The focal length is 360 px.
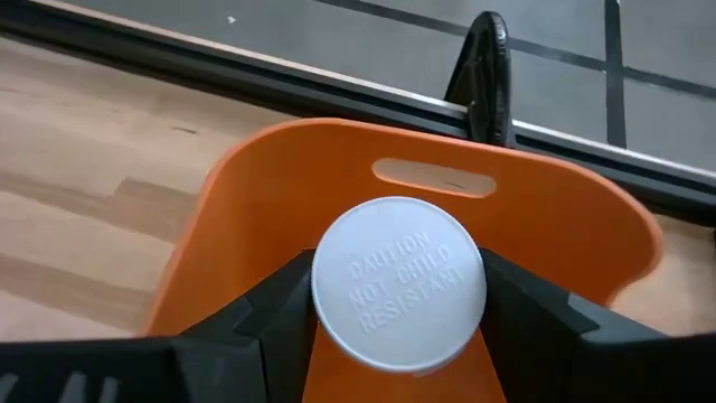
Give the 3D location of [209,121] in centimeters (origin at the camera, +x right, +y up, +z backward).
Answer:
(-10.1, 5.2, -23.3)

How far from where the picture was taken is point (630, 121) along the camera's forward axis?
1251mm

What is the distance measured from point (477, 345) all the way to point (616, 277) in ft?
0.23

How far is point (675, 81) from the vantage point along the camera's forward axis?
1465mm

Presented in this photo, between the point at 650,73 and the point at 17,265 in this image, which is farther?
the point at 650,73

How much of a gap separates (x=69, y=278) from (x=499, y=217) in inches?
8.23

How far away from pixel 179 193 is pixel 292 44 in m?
1.04

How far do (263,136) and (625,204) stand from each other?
127mm

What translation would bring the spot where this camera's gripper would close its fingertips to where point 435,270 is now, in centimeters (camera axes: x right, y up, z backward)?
(0.6, 0.2, 1.9)

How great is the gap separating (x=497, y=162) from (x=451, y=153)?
0.056ft

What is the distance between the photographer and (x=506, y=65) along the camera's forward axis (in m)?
0.19

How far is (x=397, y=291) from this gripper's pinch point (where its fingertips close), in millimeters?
21

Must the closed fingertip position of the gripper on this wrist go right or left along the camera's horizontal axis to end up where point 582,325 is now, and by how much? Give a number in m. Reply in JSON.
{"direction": "right", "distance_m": 0.026}

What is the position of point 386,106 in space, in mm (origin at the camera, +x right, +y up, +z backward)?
(13, 63, -240)

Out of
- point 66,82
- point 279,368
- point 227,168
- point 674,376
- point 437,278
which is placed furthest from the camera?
point 66,82

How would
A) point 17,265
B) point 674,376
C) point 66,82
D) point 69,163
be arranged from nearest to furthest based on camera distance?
point 674,376, point 17,265, point 69,163, point 66,82

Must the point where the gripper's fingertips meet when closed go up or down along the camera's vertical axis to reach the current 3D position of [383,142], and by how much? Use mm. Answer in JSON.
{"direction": "up", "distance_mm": 41}

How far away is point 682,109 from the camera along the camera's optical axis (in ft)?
4.39

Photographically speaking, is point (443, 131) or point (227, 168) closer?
point (227, 168)

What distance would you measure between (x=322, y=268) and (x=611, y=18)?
199.4 cm

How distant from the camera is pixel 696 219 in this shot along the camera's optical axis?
0.22 metres

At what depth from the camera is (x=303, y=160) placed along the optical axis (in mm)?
140

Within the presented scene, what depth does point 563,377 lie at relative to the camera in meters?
0.06

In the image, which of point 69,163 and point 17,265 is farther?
point 69,163

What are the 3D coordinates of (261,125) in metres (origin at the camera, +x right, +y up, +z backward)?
(-0.068, 0.049, -0.234)

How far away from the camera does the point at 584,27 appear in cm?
151.6

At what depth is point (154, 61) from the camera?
240 mm
